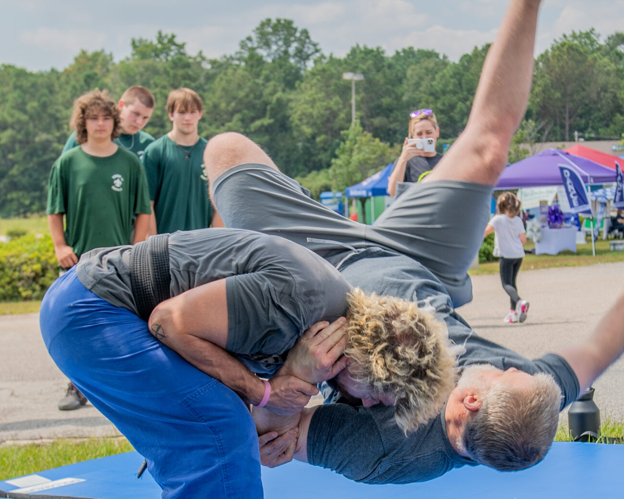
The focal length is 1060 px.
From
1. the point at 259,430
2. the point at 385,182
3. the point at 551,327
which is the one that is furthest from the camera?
the point at 385,182

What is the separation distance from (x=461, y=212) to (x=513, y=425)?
102 centimetres

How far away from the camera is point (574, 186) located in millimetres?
23522

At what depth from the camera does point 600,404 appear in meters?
7.05

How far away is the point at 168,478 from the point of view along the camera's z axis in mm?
2844

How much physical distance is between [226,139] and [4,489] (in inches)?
83.1

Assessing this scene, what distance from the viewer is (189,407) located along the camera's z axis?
2.78 metres

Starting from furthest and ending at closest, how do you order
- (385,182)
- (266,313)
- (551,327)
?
1. (385,182)
2. (551,327)
3. (266,313)

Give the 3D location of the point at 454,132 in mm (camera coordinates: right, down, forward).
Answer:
(9359, -7645, 69387)

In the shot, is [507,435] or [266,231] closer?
[507,435]

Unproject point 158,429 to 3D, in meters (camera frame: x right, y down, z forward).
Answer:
(-0.41, 0.48, 2.84)

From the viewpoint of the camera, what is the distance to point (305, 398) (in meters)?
2.86

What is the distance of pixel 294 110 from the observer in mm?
74723

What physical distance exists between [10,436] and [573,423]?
3.54 m

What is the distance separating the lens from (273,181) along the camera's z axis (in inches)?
144

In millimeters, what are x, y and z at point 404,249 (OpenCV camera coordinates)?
(309, 2, 3528)

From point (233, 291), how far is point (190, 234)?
334 mm

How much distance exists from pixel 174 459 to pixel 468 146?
5.00ft

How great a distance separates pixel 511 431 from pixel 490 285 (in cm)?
1493

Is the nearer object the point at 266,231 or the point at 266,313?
the point at 266,313

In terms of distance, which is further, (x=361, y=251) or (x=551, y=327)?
(x=551, y=327)

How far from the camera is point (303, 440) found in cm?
329

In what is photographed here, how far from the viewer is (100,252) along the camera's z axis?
303cm
